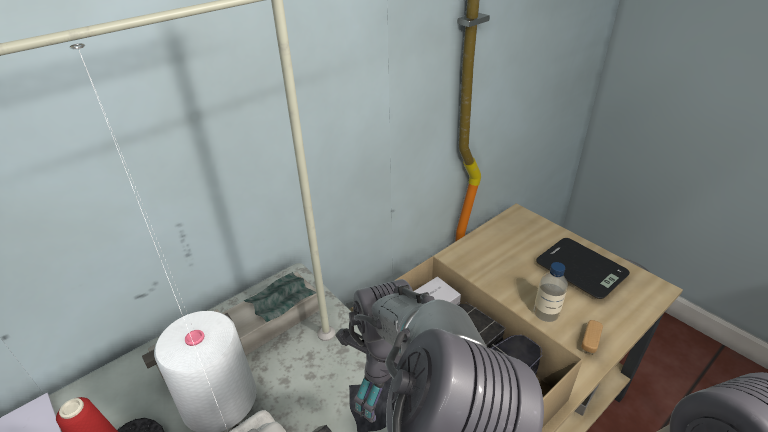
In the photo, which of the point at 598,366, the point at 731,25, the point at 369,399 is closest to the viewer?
the point at 369,399

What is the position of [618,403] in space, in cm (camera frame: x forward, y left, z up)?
(166.0, -80.8, -64.6)

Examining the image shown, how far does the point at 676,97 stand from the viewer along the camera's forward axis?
162.6 centimetres

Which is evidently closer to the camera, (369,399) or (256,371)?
(369,399)

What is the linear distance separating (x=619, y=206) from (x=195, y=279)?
166.4 centimetres

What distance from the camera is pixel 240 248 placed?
1.040 meters

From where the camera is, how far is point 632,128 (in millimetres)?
1785

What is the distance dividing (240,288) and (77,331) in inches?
12.58

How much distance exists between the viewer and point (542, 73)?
1.523m

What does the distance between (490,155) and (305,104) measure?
0.746m

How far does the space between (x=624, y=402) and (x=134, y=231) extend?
162.8 cm

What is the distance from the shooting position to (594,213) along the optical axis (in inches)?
81.22

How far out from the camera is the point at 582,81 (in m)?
1.721

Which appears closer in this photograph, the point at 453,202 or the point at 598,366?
the point at 598,366

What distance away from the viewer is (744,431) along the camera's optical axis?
1.061 feet

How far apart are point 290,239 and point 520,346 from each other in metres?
0.577

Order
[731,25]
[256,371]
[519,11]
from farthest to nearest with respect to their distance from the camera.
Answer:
[731,25] > [519,11] > [256,371]

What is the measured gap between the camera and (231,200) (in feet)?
3.182

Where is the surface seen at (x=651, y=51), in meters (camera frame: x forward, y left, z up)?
(1.627, -0.904, 0.556)

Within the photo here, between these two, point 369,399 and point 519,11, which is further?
point 519,11

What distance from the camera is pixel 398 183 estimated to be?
129.5 cm

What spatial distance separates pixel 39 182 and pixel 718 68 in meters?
1.789

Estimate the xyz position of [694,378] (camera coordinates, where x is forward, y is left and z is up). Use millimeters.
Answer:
(1730, -1116, -584)
